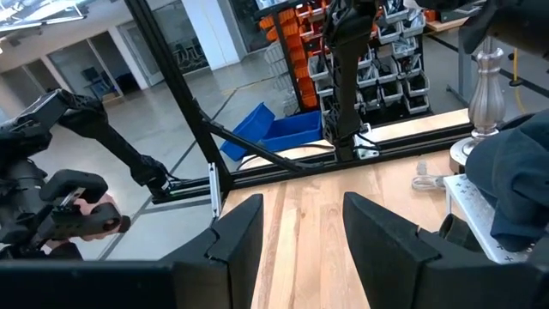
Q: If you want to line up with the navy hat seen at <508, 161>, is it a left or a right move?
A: Right, as far as I can tell.
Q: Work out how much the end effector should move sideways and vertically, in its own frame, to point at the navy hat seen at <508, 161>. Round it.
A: To center the navy hat seen at <508, 161> on the tool axis, the gripper moves 21 cm right and 4 cm down.
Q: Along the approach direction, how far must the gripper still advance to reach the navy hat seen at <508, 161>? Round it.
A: The navy hat seen at <508, 161> is 15 cm ahead.
